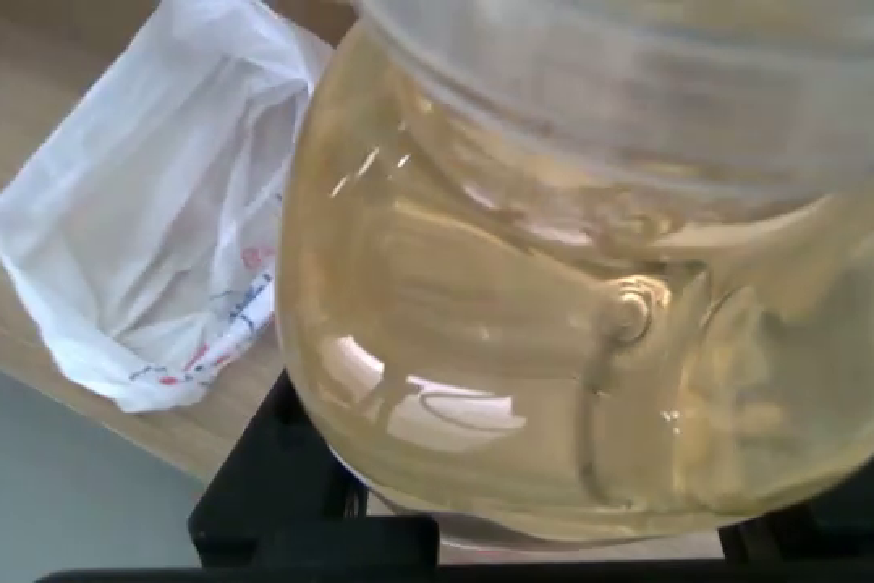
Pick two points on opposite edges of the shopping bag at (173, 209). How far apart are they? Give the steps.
True size ≈ 32.4 cm
Endpoints: (51, 353), (319, 41)
Size in the image = √((319 - 51)² + (353 - 41)²) = 411 px
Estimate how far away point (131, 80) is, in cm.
42.8
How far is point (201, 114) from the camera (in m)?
0.47
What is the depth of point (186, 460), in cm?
41.9
